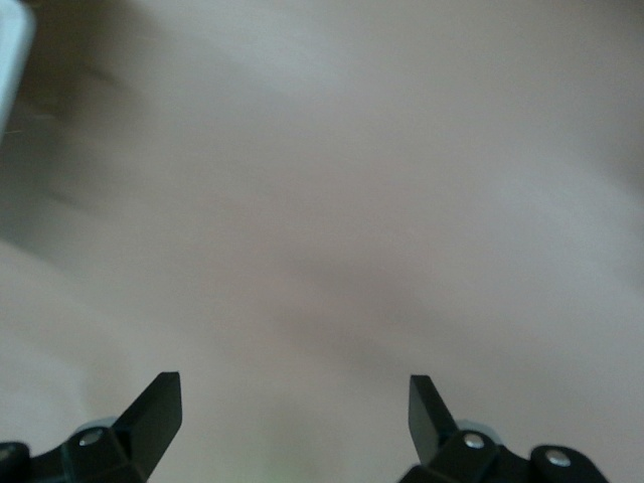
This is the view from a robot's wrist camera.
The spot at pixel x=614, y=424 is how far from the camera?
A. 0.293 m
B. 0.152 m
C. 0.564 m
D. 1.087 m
C.
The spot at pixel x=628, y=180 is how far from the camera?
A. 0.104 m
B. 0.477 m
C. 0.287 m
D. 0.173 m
B.
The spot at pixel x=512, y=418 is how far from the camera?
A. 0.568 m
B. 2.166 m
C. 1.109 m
A.
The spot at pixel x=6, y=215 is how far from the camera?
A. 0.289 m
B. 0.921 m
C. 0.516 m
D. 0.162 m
C.
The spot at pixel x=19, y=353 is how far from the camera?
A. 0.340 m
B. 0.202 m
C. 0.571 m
C.
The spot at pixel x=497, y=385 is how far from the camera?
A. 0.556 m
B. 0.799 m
A.
